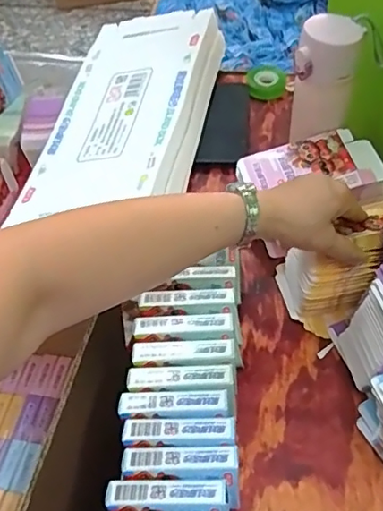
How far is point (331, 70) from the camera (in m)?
0.585
